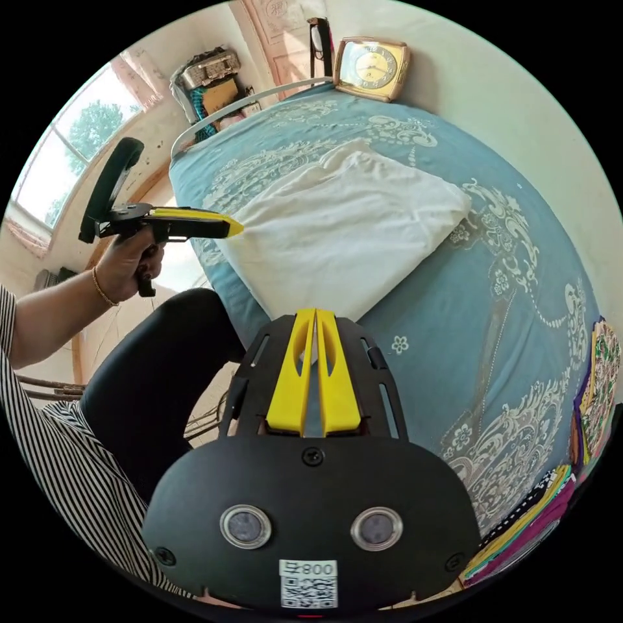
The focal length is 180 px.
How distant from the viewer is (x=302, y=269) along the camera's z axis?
0.982 feet

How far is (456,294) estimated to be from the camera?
0.260 meters

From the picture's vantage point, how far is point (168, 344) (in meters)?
0.252

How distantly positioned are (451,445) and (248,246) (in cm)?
50.6

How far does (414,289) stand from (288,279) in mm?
212

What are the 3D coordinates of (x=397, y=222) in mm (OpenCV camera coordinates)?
(163, -181, 306)

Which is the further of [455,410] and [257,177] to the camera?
[257,177]

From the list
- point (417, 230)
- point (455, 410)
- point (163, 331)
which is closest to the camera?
point (455, 410)

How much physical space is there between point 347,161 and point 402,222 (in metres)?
0.235

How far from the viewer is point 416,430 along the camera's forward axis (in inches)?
8.64

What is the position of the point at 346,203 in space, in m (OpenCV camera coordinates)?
(0.067, -0.227, 0.324)

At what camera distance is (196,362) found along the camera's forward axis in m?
0.297

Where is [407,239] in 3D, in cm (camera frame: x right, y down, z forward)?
(17.4, -14.2, 29.6)

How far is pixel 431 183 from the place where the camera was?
0.969 ft

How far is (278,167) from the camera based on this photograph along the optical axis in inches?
15.79

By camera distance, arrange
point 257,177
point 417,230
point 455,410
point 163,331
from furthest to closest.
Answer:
point 257,177 → point 417,230 → point 163,331 → point 455,410

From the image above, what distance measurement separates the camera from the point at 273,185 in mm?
341

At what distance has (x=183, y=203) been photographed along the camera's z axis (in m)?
0.438

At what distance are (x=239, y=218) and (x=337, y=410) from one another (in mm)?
387

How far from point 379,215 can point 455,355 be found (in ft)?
0.954

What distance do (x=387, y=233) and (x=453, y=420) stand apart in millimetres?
348

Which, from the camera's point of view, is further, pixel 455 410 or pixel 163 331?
pixel 163 331

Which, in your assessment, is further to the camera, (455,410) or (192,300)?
(192,300)
